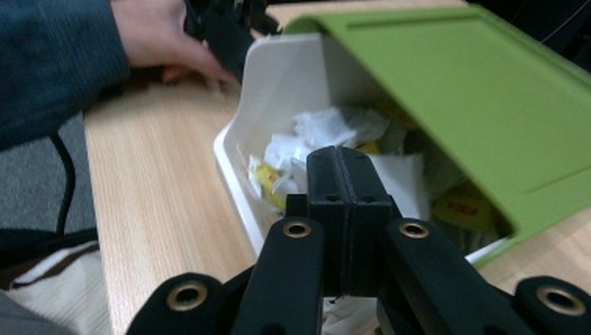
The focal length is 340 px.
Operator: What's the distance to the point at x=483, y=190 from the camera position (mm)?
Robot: 108 millimetres
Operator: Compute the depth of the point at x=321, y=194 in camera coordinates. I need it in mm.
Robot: 86 millimetres
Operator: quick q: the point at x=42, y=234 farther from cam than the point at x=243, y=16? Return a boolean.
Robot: true
